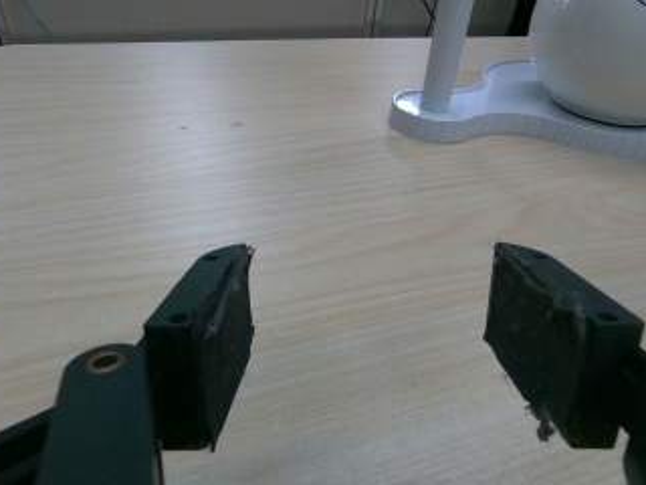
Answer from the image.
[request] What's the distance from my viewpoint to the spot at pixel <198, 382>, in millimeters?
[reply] The camera is 69 millimeters from the spot at pixel <198, 382>.
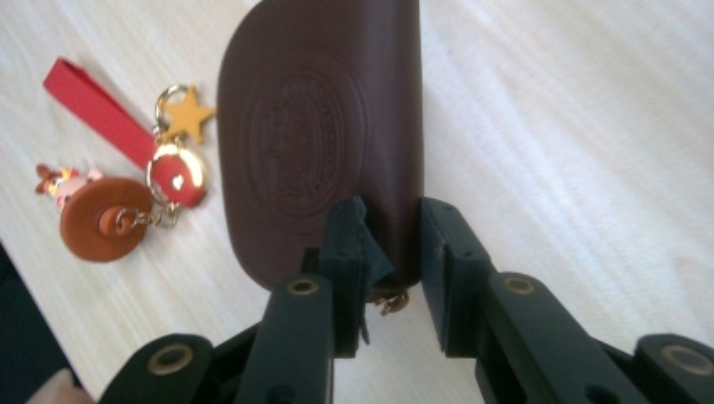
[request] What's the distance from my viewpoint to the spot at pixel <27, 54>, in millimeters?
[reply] The camera is 205 millimeters from the spot at pixel <27, 54>.
